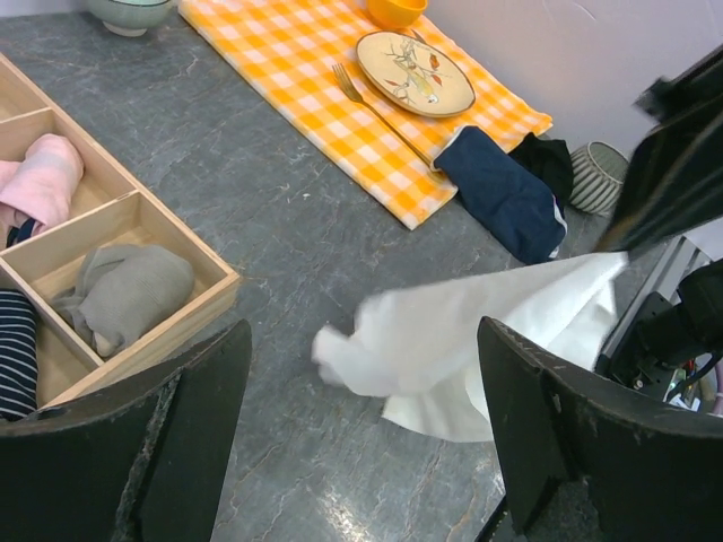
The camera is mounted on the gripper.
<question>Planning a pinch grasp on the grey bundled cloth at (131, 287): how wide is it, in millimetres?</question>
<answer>about 82 millimetres</answer>
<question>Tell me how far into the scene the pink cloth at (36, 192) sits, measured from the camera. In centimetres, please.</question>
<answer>about 32.9 centimetres</answer>
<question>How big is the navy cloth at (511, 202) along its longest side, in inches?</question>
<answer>about 7.5 inches</answer>
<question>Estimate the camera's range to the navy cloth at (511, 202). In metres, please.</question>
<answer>about 0.579 metres</answer>
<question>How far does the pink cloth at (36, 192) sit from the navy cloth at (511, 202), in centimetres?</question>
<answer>about 50.4 centimetres</answer>
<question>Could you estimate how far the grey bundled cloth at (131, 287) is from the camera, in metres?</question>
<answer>about 0.302 metres</answer>
